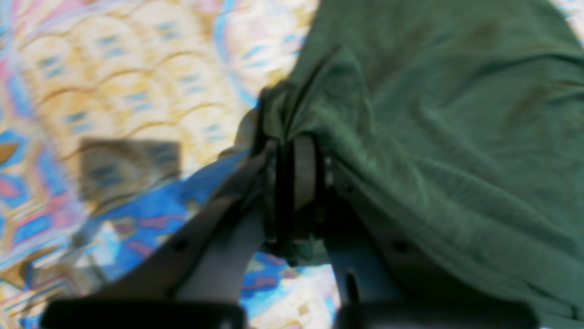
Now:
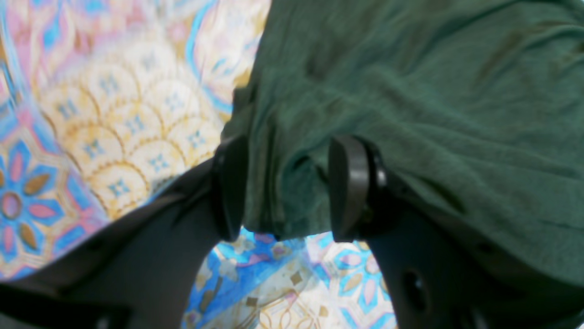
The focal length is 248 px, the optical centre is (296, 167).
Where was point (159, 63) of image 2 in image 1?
[182, 34]
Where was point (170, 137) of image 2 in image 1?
[181, 125]
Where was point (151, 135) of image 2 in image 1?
[156, 117]
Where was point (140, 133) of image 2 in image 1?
[142, 113]
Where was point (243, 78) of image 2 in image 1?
[278, 74]
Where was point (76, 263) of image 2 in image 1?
on the gripper
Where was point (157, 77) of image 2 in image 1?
[177, 51]
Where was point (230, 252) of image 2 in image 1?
hidden
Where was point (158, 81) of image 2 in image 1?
[177, 55]
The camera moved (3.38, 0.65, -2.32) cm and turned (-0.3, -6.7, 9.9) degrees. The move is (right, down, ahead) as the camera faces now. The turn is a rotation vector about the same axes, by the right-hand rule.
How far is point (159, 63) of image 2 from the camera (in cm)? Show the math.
In image 1: (182, 34)
Lens distortion: small
Corrected for the turn = (182, 34) rotated by (0.3, 6.7, -9.9) degrees = (195, 57)
Parallax in x = 195 − 159 = 36 px
Pixels from centre = 195 − 296 = -101 px
Depth = (focal length × move right − pixels from centre × move ahead) ÷ parallax = (248 × 3.38 − (-101) × (-2.32)) ÷ 36 = (838.24 − 234.32) ÷ 36 = 603.92 ÷ 36 = 16.8 cm
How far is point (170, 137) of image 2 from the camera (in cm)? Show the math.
In image 1: (181, 125)
Lens distortion: small
Corrected for the turn = (181, 125) rotated by (0.3, 6.7, -9.9) degrees = (209, 143)
Parallax in x = 209 − 170 = 39 px
Pixels from centre = 209 − 296 = -87 px
Depth = (focal length × move right − pixels from centre × move ahead) ÷ parallax = (248 × 3.38 − (-87) × (-2.32)) ÷ 39 = (838.24 − 201.84) ÷ 39 = 636.4 ÷ 39 = 16.3 cm
